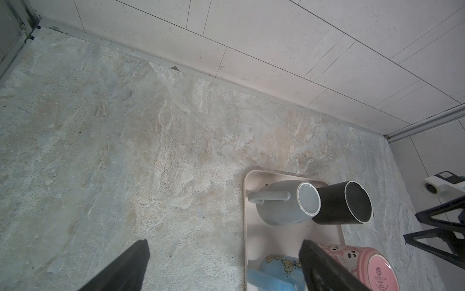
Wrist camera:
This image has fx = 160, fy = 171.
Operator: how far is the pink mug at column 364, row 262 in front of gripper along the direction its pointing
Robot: 8.1 cm
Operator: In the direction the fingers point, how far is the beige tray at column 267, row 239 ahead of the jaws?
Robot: 16.2 cm
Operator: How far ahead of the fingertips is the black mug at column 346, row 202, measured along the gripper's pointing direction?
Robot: 18.1 cm
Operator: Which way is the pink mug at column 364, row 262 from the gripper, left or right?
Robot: right
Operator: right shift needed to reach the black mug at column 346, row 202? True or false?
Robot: true
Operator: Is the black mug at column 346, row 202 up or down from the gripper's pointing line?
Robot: down
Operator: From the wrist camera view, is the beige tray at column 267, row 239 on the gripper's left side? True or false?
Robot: false
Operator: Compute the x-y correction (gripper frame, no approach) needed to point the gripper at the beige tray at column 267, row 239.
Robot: 9.0 cm right; 20.7 cm down
